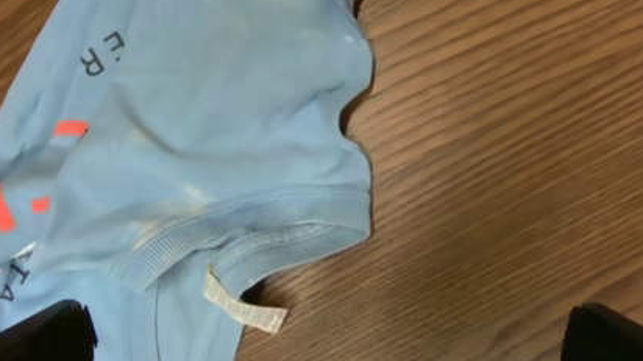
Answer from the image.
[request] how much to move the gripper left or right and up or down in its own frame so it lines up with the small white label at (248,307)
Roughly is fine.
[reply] To line the gripper up with the small white label at (248,307) in its own frame, it should move 4 cm left and 12 cm down.
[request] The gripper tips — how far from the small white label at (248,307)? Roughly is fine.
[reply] From the fingertips, the distance to the small white label at (248,307) comes to 18 cm.
